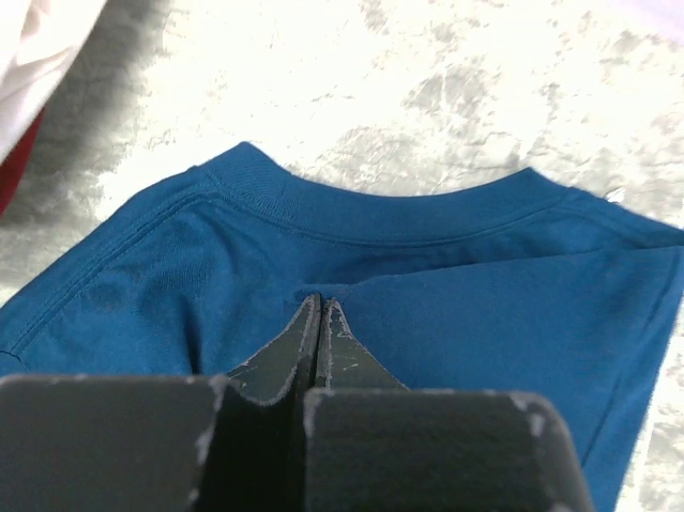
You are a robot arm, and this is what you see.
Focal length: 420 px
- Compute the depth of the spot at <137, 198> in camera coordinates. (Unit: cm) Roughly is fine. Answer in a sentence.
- From the viewpoint of this photo, the spot at <137, 198> is 19 cm away.
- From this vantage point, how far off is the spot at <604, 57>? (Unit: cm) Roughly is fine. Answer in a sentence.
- The camera sees the spot at <604, 57> at a depth of 22 cm.
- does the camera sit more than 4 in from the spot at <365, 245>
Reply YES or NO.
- YES
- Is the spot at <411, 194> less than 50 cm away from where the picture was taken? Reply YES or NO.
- YES
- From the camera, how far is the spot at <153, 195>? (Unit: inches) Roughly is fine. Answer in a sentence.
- In camera coordinates, the spot at <153, 195> has a depth of 7 in.
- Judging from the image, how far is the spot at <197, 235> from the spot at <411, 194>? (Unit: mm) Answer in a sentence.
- The vector from the spot at <197, 235> to the spot at <411, 194> has a length of 104 mm.
